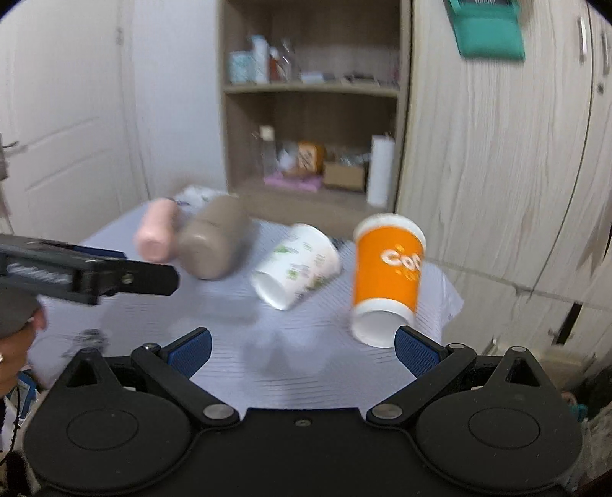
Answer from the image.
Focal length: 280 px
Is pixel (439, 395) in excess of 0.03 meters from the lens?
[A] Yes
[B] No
A
